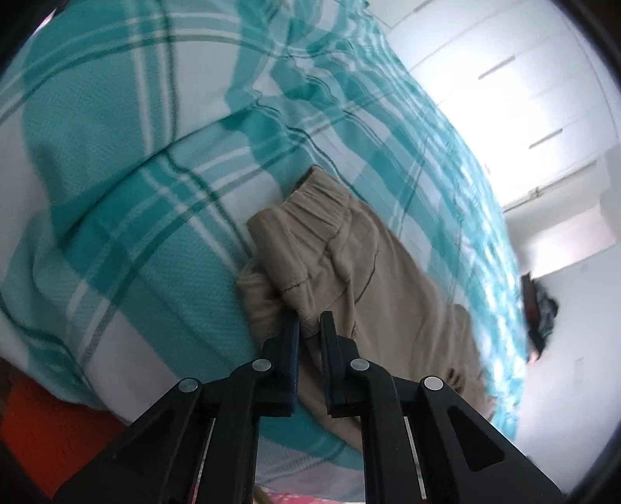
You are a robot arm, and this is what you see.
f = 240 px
camera-to-gathered waistband at [314, 202] distance: 168 mm.
point [441, 157] distance from lens: 625 mm.
direct distance point [346, 411]–point [228, 318]: 75 mm.
farther one between point [282, 395] and point [439, 168]: Point [439, 168].
sensor-to-point [346, 411] distance: 64 mm.
